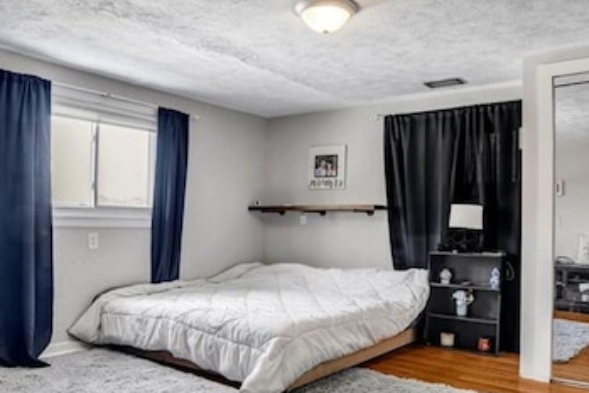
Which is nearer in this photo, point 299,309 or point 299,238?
point 299,309

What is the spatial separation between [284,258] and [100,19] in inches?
129

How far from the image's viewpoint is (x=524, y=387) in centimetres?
334

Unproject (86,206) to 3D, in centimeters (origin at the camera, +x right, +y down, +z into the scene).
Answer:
(-168, 9, 438)

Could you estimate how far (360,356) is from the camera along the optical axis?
3.69 meters

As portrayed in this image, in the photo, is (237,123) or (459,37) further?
(237,123)

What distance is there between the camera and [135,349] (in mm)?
4030

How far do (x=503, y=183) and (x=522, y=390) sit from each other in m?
1.78

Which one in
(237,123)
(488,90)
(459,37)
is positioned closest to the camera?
(459,37)

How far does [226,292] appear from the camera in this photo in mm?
4413

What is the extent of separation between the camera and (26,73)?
396 centimetres

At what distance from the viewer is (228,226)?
5544 mm

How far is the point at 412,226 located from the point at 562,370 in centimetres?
178

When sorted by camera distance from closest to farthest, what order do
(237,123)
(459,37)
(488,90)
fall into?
(459,37), (488,90), (237,123)

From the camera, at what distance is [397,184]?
16.1 ft

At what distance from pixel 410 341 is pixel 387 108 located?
7.29ft

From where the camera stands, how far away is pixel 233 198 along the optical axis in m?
5.61

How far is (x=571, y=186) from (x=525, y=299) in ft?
2.75

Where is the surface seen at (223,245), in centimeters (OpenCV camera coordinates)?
(-73, 52, 548)

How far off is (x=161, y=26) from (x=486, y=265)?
317 cm

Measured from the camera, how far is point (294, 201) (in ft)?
18.9

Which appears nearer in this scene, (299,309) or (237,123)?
(299,309)

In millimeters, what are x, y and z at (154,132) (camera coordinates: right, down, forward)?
(-1243, -562, 4824)
